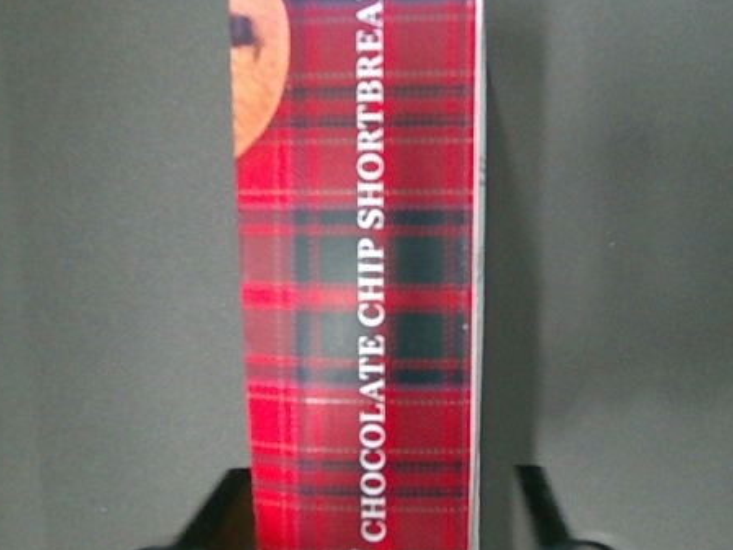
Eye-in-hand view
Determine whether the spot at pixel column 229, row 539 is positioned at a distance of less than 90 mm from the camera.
No
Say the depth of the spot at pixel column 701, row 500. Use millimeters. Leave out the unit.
182
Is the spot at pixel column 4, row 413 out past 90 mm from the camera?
Yes
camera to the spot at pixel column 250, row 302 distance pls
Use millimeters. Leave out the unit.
111
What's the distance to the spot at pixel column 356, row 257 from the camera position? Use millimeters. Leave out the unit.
106
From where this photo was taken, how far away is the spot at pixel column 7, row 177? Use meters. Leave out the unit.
0.211
